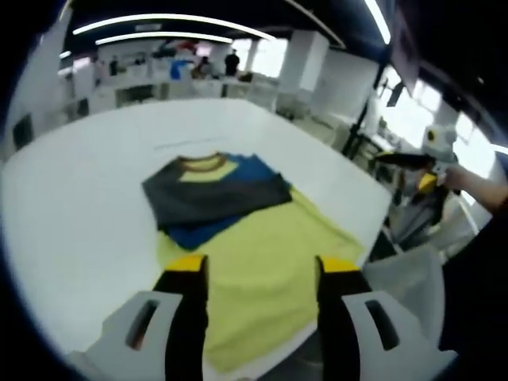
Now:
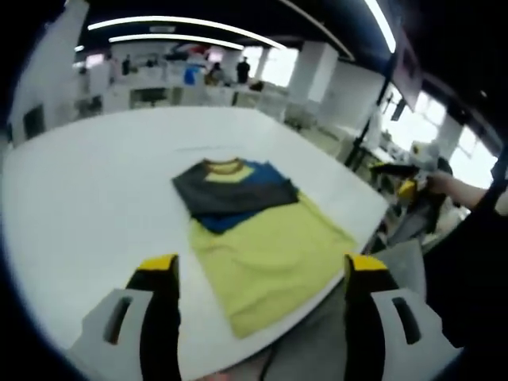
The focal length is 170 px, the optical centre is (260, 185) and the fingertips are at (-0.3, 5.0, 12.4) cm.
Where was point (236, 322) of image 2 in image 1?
[217, 357]
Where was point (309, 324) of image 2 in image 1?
[300, 357]
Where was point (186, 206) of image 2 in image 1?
[155, 216]
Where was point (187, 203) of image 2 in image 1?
[156, 212]
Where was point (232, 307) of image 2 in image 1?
[211, 340]
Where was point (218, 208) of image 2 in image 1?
[192, 215]
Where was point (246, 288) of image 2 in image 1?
[228, 316]
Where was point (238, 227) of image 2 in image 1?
[215, 239]
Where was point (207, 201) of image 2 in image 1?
[179, 207]
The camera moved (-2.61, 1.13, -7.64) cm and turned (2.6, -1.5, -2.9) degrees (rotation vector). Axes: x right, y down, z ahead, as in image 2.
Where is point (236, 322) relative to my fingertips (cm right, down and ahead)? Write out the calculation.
Match in image 1: (217, 357)
Lens distortion: too large to triangulate
Depth: about 19.0 cm
Right of the camera: about -3.7 cm
Down from the camera: about 20.4 cm
From the fingertips = (right, down, depth) - fingertips = (-3.7, 20.4, 19.0) - (-0.3, 5.0, 12.4) = (-3.4, 15.4, 6.6) cm
If I closed now, would that point be between the fingertips? no
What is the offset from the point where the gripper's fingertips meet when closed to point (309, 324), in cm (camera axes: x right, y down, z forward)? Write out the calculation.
Match in image 1: (300, 357)
Lens distortion: too large to triangulate
Depth: about 21.1 cm
Right of the camera: about 8.4 cm
Down from the camera: about 24.0 cm
From the fingertips = (right, down, depth) - fingertips = (8.4, 24.0, 21.1) - (-0.3, 5.0, 12.4) = (8.7, 19.0, 8.7) cm
If I closed now, would that point be between the fingertips? no
